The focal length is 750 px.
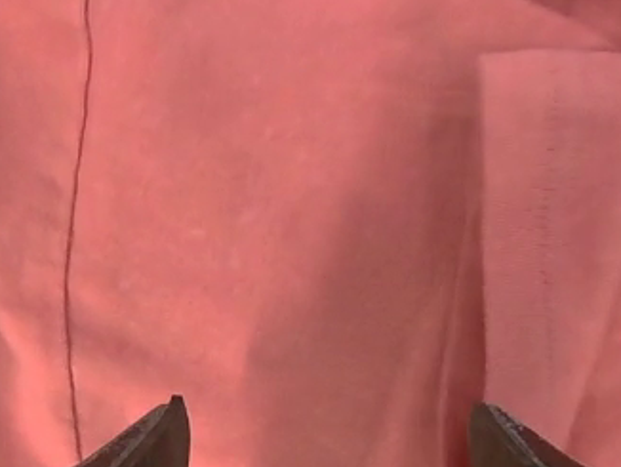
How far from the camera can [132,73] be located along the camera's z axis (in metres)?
0.184

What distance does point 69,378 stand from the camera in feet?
0.606

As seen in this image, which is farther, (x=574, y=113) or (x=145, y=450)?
(x=574, y=113)

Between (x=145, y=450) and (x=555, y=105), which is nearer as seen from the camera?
(x=145, y=450)

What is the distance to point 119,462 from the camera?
0.109 m

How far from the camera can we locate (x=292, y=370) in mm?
179

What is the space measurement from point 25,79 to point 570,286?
0.457 ft

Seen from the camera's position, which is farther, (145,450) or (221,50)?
(221,50)

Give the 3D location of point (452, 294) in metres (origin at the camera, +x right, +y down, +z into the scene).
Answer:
(0.034, 0.014, 0.174)

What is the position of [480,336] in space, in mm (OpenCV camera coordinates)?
(40, 24, 171)

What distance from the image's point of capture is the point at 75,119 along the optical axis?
18.6 cm

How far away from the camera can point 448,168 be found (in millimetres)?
176

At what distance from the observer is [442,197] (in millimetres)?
176

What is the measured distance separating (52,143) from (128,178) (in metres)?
0.021

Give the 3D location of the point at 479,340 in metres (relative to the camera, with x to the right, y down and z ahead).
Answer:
(0.039, 0.025, 0.171)

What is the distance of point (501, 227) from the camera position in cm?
17.0

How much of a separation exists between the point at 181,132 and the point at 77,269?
0.138 feet

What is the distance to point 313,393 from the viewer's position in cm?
17.8

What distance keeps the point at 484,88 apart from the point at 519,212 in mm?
29

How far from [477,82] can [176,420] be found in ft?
0.333

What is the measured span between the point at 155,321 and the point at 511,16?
0.364 feet
